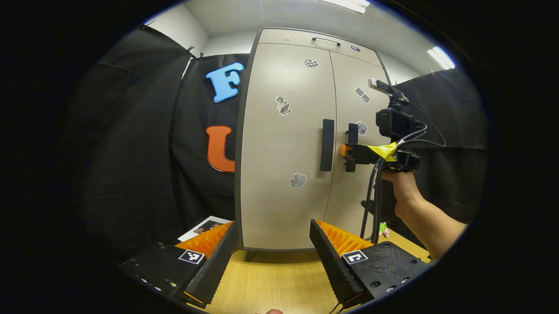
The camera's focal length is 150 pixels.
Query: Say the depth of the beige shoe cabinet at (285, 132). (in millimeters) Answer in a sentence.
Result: The camera is 362 millimetres from the beige shoe cabinet at (285, 132).
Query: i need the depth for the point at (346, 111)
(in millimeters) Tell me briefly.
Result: Close to 369 millimetres.
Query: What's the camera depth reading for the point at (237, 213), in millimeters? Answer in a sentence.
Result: I'd estimate 377 millimetres.
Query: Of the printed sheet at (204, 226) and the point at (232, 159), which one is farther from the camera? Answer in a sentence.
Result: The point at (232, 159) is further.
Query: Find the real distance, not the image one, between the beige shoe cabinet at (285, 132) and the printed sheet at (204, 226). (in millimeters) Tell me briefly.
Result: Estimated: 551 millimetres.
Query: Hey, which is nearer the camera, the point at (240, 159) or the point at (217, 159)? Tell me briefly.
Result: The point at (240, 159).
